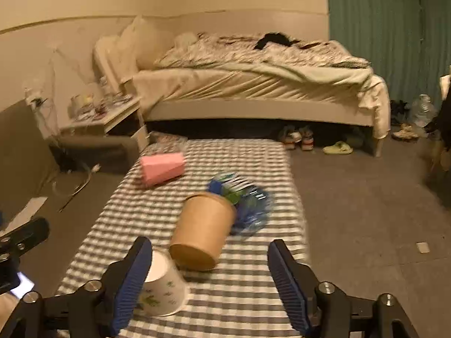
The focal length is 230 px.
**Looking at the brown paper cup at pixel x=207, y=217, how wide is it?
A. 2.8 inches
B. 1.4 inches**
A

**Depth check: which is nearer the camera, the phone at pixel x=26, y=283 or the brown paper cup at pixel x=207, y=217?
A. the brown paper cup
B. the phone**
A

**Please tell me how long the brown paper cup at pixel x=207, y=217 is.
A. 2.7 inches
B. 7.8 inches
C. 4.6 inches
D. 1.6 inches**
C

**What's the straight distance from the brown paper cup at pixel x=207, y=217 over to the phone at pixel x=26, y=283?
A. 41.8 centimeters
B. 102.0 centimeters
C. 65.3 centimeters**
C

